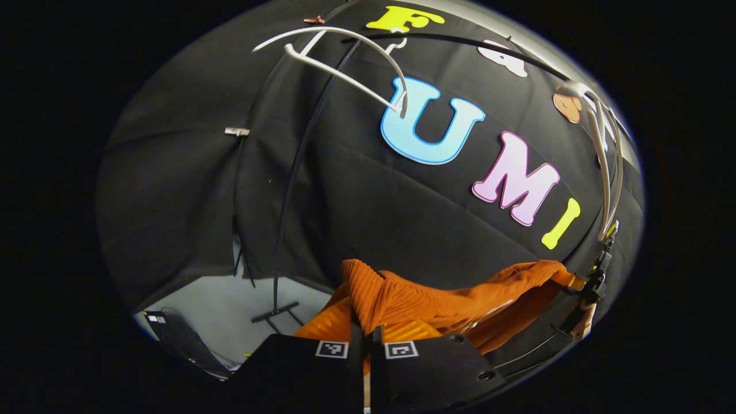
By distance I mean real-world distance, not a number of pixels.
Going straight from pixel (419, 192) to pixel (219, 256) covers 42 inches.
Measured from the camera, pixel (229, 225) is 28 inches away.
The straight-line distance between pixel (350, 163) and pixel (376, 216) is 10 inches.
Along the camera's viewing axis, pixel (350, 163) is 26 inches out.
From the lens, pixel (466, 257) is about 27 inches away.
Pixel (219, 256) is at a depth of 29 inches.
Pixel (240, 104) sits 19 inches from the camera.
